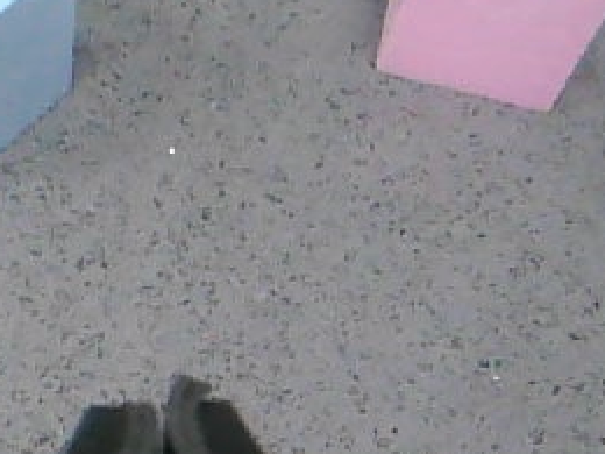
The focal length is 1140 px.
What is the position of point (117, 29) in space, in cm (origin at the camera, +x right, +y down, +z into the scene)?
(-6.5, -7.0, 40.0)

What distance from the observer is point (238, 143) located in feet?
1.245

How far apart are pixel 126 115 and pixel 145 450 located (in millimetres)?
276

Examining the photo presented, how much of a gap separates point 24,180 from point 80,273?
0.128 ft

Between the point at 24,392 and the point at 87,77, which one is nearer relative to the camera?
the point at 24,392

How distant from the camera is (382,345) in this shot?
0.344m

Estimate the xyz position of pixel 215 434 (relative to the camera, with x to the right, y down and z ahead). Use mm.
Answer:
(-9, 20, 113)

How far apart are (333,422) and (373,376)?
0.068 ft

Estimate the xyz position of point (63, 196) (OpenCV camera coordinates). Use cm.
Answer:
(-7.4, -0.9, 35.1)

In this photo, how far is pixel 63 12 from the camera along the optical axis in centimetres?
34.3

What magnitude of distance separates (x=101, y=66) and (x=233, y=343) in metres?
0.116

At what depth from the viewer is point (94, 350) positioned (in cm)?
32.1

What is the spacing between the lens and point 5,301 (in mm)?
324

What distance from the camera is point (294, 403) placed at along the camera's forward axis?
0.325 meters

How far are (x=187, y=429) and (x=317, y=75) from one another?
302 mm

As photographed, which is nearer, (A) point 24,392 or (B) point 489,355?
(A) point 24,392

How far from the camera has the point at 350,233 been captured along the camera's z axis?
36.7 cm

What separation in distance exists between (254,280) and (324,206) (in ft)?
0.129

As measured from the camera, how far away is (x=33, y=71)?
345 millimetres

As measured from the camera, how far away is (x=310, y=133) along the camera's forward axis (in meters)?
0.389

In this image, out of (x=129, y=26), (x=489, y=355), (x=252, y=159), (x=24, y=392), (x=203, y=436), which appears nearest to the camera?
(x=203, y=436)

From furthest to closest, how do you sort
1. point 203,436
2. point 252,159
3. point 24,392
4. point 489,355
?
point 252,159 → point 489,355 → point 24,392 → point 203,436

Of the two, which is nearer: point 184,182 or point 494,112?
point 184,182
